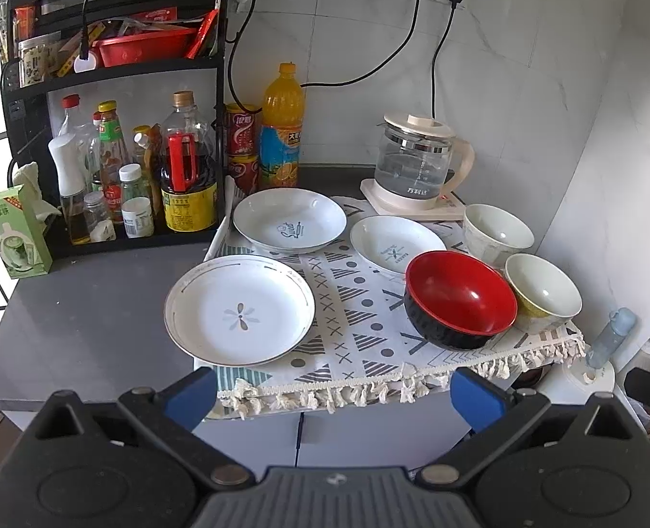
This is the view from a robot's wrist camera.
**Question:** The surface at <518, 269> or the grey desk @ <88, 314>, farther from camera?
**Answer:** the surface at <518, 269>

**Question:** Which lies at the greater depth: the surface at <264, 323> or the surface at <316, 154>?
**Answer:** the surface at <316, 154>

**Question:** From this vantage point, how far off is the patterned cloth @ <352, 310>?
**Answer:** 512 millimeters

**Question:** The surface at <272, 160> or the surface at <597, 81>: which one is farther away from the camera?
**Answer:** the surface at <597, 81>

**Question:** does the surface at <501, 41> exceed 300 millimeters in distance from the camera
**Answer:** yep

